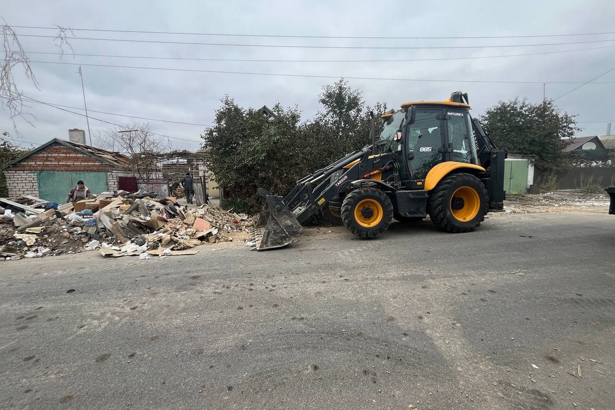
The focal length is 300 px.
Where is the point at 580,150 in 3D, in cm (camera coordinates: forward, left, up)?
(3238, -2932, 585)

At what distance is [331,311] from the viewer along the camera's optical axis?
3.29 meters

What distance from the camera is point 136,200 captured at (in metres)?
8.80

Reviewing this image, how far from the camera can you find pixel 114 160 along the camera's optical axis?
16844 mm

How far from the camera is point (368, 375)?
7.63 feet

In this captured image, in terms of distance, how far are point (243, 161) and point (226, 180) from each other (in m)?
1.06

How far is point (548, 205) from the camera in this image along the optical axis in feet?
43.2

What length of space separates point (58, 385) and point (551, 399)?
11.7ft

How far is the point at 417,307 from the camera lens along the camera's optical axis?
3.37m

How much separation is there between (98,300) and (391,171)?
6055 millimetres

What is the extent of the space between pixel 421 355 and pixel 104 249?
6.43 metres

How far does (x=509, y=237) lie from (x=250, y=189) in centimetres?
789

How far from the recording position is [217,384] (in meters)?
2.26

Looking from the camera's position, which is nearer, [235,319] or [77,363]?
[77,363]

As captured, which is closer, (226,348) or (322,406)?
(322,406)

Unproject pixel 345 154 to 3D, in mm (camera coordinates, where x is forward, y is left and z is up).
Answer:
(10039, -1253, 1696)

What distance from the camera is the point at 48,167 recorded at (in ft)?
48.9

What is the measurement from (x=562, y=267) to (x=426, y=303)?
2763 millimetres

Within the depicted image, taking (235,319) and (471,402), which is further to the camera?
(235,319)

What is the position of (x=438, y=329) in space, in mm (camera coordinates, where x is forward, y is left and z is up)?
(2930, -1271, -1206)

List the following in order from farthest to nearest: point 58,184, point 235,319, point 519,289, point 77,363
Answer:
point 58,184 > point 519,289 > point 235,319 > point 77,363

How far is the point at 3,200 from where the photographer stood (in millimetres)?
9680

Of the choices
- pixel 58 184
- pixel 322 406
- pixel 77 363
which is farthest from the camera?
pixel 58 184
